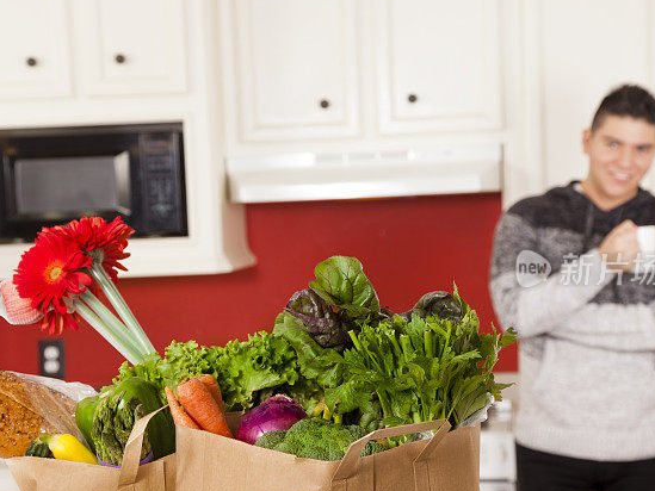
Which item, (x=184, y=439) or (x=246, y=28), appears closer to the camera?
(x=184, y=439)

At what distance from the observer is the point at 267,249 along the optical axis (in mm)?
2764

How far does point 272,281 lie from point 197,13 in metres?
0.86

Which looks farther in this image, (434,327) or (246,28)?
(246,28)

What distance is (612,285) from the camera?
2039mm

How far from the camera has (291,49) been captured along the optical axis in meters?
2.48

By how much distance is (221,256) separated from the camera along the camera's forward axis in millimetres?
2432

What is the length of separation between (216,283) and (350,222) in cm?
47

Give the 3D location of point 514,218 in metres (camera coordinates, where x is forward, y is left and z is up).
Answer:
(2.11, -0.45, 0.06)

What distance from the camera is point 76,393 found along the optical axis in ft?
2.83

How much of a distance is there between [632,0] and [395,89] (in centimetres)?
67

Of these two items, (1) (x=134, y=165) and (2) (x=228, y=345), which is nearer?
(2) (x=228, y=345)

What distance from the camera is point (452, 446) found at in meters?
0.73

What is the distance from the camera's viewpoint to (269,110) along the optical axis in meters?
2.49

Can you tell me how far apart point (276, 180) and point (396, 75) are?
1.47ft

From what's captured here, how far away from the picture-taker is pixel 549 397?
2042 millimetres

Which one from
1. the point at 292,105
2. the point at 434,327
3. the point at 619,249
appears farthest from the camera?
the point at 292,105

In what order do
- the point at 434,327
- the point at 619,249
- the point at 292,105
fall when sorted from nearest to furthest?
the point at 434,327 → the point at 619,249 → the point at 292,105

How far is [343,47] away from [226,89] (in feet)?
1.15

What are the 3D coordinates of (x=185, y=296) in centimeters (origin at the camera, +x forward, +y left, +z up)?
(276, 45, -16)

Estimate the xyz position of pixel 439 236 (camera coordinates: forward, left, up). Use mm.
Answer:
(2733, -349, 27)

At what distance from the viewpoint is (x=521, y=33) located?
244 cm

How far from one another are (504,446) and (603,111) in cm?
85
